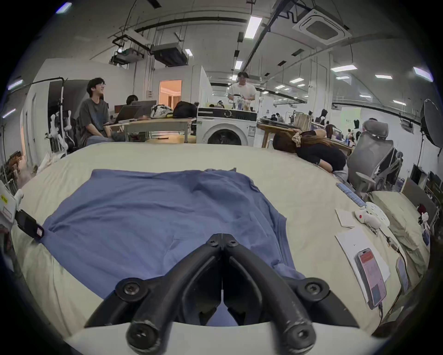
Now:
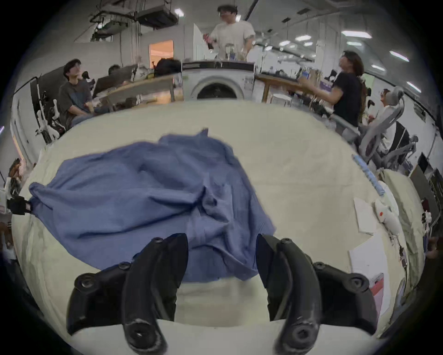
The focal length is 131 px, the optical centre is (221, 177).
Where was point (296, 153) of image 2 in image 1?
[293, 184]
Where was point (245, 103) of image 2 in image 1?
[252, 149]
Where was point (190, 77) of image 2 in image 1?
[204, 122]
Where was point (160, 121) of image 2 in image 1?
[188, 158]
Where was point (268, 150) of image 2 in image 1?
[275, 183]
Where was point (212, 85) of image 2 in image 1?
[221, 131]
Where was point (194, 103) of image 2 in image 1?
[210, 146]
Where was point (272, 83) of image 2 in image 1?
[270, 130]
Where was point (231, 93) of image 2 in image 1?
[236, 139]
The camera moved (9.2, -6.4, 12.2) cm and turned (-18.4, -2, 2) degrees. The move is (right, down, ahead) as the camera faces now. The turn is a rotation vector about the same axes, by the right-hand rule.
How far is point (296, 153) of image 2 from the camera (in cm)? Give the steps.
Same point in image 1: (293, 184)
Lens distortion: too large to triangulate
Depth by eye: about 30.8 cm
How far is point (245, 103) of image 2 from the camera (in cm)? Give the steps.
Same point in image 1: (252, 149)
Lens distortion: too large to triangulate
Depth by eye: about 67.0 cm
